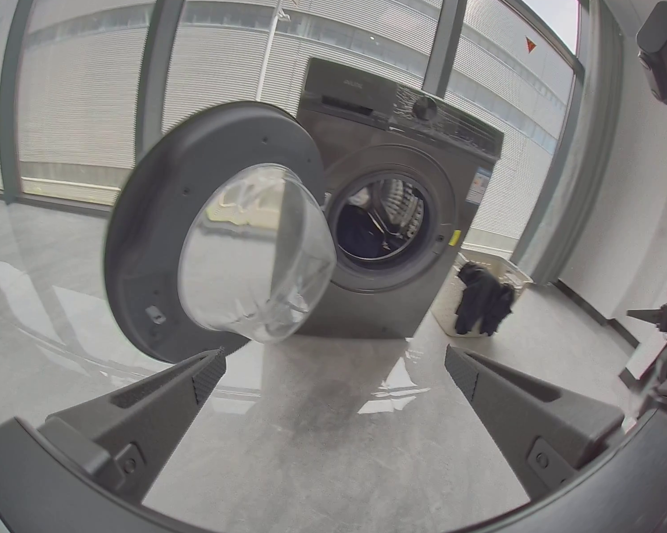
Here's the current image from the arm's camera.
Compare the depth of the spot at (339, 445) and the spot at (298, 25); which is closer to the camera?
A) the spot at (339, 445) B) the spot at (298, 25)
A)
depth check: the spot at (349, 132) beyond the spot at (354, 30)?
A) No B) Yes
A)
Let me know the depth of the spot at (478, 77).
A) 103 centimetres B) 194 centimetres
A)
